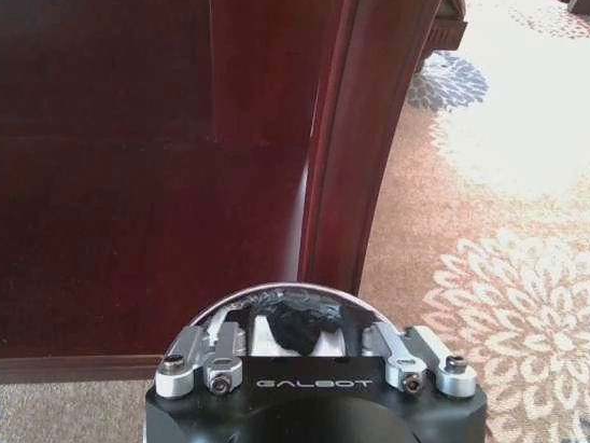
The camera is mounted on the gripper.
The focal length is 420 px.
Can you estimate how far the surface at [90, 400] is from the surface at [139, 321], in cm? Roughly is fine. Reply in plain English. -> Going straight from the surface at [139, 321] to the surface at [90, 400] covers 12 centimeters.
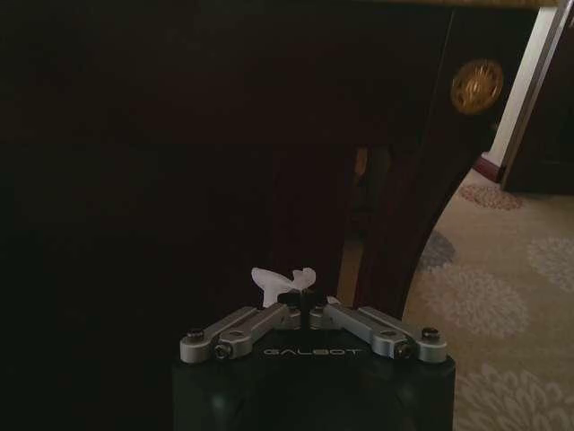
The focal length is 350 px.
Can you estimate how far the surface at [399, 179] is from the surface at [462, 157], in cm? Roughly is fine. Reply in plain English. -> Going straight from the surface at [462, 157] to the surface at [399, 179] covers 7 centimeters.
